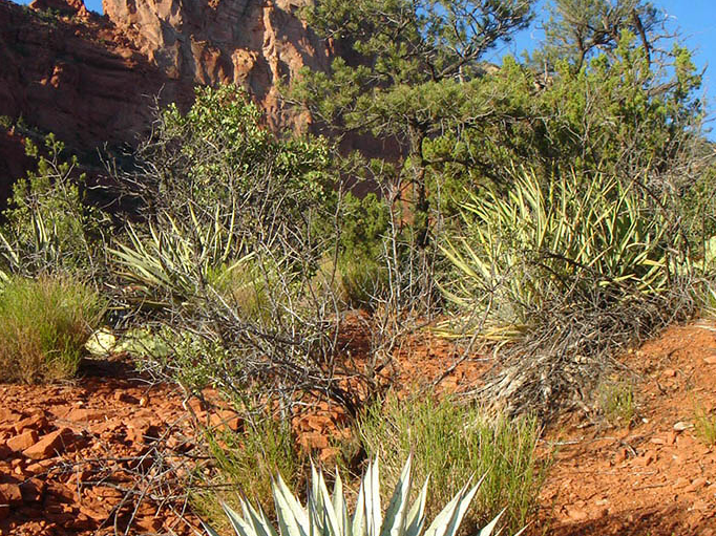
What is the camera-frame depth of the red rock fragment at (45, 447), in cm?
510.9
